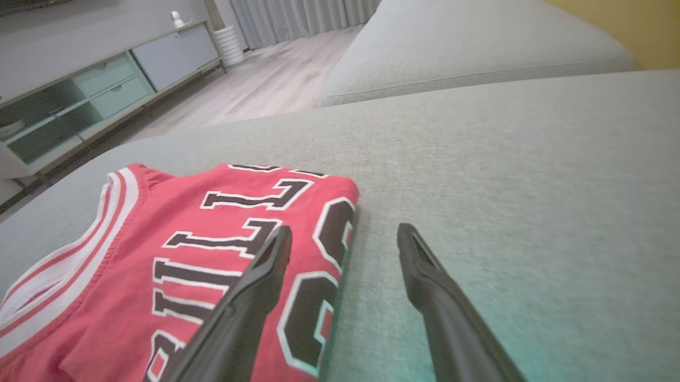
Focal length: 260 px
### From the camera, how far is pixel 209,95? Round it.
about 218 cm

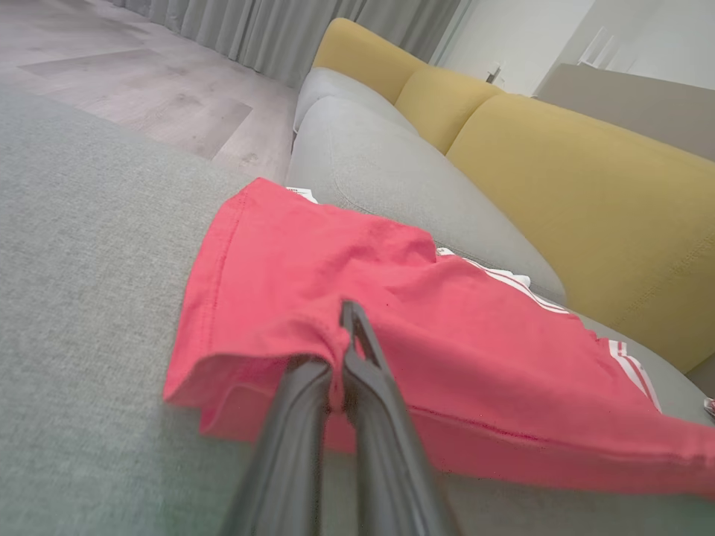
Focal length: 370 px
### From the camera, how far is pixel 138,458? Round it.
about 12 cm

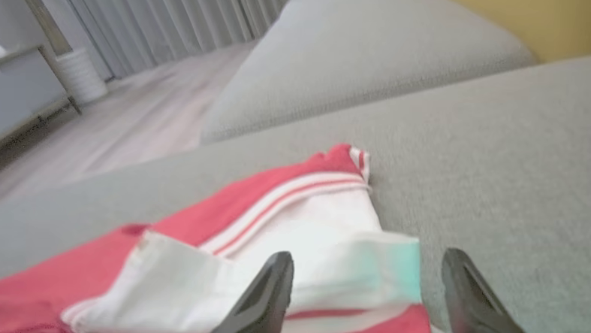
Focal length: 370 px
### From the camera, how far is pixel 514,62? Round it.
about 52 cm

